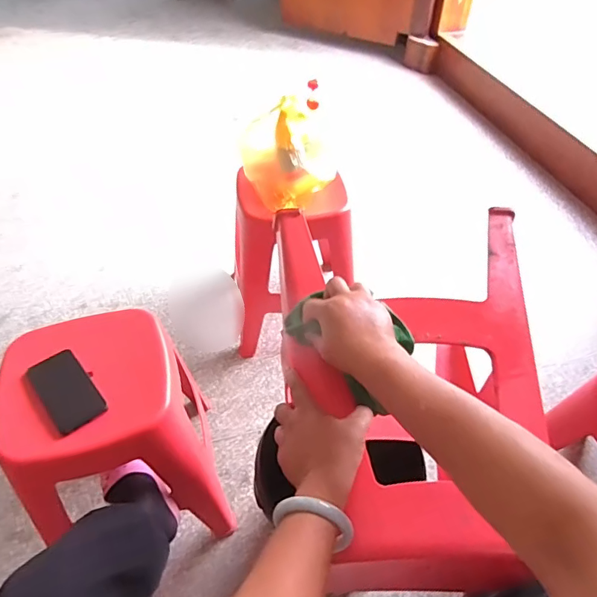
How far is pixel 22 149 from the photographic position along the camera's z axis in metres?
2.11

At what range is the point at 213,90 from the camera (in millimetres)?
2602

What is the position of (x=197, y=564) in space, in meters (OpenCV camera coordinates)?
(-0.220, 0.580, 0.998)

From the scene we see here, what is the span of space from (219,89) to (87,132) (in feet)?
2.60

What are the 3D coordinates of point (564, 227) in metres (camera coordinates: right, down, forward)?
(1.094, -0.294, 1.879)

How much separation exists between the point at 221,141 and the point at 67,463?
1.82m

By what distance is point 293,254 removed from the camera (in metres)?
0.66

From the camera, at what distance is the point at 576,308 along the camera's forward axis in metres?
1.66

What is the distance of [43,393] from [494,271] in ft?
2.40

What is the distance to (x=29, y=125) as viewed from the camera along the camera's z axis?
7.450 feet

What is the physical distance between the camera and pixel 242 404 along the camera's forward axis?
1.27 metres

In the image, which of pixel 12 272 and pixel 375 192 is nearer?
pixel 12 272

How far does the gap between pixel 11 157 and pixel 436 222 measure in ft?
6.72

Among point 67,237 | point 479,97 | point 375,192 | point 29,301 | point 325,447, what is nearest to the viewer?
point 325,447

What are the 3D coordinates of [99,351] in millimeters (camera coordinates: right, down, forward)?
(-351, 94, 808)

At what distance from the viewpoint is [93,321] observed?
0.85 metres

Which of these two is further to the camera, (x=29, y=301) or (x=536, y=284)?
(x=536, y=284)

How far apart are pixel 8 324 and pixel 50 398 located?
32.44 inches

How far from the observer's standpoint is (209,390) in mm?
1293

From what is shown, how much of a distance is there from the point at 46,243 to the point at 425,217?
178.9 centimetres

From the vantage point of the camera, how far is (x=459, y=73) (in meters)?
2.48

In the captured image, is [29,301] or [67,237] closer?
[29,301]

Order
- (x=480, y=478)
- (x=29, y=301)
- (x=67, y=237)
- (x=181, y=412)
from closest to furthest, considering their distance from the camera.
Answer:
(x=480, y=478) < (x=181, y=412) < (x=29, y=301) < (x=67, y=237)
